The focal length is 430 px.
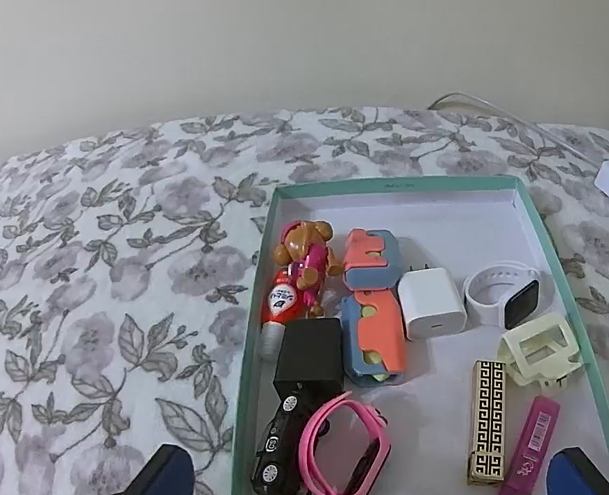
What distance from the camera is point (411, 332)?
0.280 meters

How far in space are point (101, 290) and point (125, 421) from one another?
0.151 metres

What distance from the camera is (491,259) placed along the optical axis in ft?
1.090

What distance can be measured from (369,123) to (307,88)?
122mm

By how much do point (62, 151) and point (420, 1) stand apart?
61.2 centimetres

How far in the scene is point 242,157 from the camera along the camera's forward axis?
1.647 ft

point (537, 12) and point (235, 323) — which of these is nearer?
point (235, 323)

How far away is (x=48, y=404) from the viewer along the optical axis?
30.4 cm

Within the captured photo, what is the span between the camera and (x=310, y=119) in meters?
0.547

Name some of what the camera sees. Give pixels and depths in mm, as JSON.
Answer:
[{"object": "black toy car", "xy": [280, 452], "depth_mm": 217}, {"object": "magenta stick", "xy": [526, 456], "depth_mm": 204}, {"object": "teal-rimmed tray", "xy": [606, 425], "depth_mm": 195}, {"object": "pink watch", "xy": [349, 452], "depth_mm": 239}, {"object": "gold patterned case", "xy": [488, 421], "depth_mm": 221}, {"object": "white charger", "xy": [430, 305], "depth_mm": 277}]

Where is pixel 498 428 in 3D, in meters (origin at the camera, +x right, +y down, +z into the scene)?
(0.114, 0.105, 0.217)

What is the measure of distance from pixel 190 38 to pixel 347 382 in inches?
20.88

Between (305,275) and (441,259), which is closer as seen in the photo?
(305,275)

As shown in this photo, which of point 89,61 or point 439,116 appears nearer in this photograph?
point 439,116

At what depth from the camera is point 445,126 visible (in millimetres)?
498

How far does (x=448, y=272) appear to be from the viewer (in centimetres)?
29.7

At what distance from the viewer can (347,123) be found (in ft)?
1.720

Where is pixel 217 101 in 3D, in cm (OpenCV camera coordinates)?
(-13.6, -22.6, 62.0)
